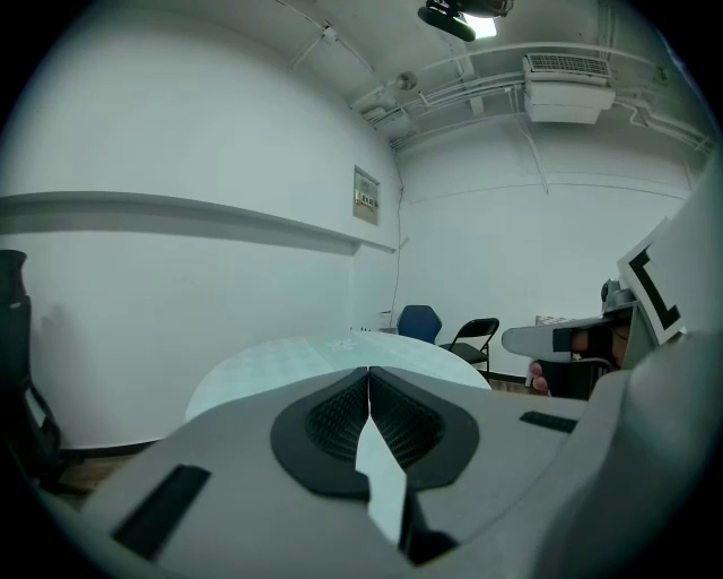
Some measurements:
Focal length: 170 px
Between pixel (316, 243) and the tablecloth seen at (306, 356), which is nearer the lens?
the tablecloth seen at (306, 356)

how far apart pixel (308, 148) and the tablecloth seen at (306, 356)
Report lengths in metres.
1.37 m

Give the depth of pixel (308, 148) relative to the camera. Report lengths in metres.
1.03 m

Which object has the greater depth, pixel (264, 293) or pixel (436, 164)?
pixel (436, 164)

